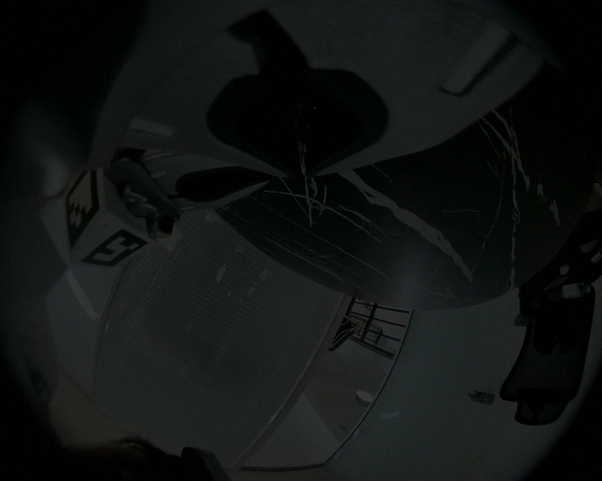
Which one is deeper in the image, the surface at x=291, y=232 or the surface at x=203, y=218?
The surface at x=203, y=218.
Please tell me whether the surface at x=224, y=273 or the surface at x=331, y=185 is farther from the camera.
The surface at x=224, y=273.
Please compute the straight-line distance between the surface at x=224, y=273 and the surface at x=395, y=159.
0.702 meters.
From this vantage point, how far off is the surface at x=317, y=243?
0.300 meters.
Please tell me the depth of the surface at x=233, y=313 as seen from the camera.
0.586 meters.
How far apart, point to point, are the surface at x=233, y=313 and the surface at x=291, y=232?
0.531 meters.
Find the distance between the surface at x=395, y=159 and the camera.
0.095 meters.
